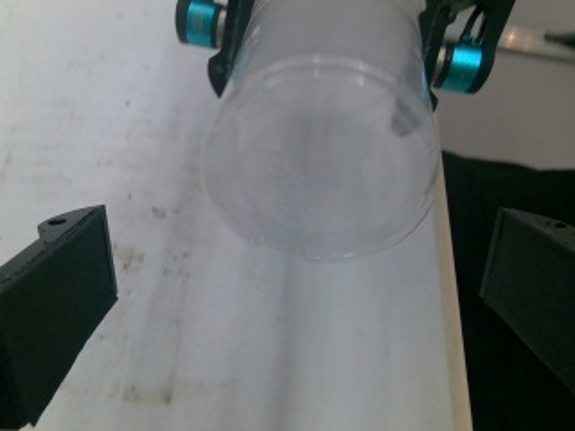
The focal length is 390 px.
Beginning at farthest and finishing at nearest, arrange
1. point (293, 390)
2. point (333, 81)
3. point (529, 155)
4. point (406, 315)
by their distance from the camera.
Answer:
point (529, 155) > point (406, 315) > point (293, 390) > point (333, 81)

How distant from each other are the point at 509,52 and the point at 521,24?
0.10 meters

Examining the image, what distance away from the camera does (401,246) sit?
9.15 inches

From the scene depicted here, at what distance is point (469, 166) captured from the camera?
0.40m

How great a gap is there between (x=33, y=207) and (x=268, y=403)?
0.563 ft

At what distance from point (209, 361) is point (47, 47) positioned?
0.24 metres

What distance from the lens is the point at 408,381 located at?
203 millimetres

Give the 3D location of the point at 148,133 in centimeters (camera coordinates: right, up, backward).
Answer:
(-9.0, 5.3, -24.6)

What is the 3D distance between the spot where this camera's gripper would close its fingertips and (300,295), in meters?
0.11

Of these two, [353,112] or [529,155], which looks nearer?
[353,112]

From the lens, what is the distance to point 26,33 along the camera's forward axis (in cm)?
26.8

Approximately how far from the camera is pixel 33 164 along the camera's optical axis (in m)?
0.23

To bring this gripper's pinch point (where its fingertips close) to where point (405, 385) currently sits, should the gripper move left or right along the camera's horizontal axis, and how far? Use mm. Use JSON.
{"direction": "right", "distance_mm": 58}

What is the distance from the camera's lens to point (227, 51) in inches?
5.02

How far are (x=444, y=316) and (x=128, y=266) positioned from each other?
0.577 feet

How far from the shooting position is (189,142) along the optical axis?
24.7 centimetres

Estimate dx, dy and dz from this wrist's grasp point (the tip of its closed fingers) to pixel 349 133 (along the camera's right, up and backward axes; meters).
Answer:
(0.012, 0.027, 0.021)

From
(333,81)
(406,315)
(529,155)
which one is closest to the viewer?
(333,81)

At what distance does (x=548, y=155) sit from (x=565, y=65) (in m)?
0.28

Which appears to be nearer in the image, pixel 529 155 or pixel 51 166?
pixel 51 166

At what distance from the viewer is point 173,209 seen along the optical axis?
0.744 feet

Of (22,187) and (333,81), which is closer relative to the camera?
(333,81)

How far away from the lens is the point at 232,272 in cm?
21.6

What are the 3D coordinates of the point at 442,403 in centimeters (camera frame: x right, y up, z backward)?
(7.8, -9.5, -20.1)

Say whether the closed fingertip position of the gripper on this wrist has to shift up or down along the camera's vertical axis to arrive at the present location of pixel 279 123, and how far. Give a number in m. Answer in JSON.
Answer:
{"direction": "up", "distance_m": 0.029}

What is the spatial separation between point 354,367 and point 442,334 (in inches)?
2.05

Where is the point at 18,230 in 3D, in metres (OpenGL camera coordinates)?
(-0.153, -0.009, -0.211)
